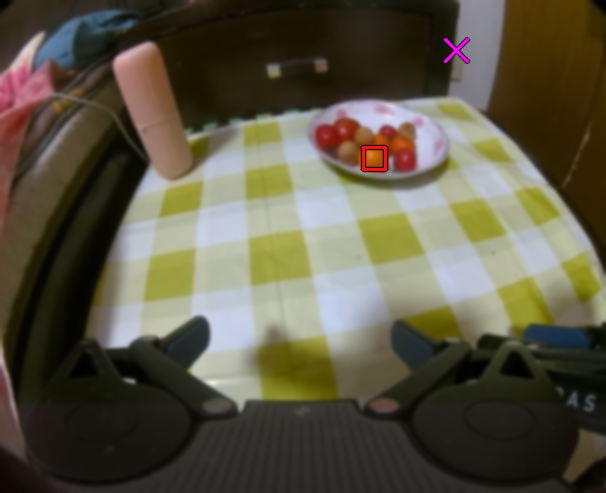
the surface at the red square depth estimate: 0.297 m
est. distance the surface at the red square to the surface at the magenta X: 0.781 m
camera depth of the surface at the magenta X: 0.637 m
